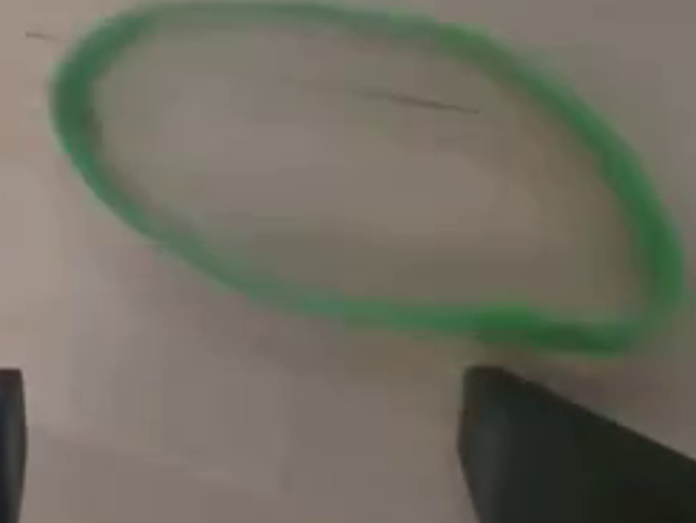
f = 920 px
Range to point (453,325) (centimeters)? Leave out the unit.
11.3
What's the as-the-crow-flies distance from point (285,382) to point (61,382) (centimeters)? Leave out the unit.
3.1
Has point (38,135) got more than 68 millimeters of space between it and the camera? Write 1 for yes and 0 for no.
1
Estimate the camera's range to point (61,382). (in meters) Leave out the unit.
0.121
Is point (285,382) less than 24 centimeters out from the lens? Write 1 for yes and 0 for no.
1
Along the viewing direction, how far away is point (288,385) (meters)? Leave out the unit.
0.117
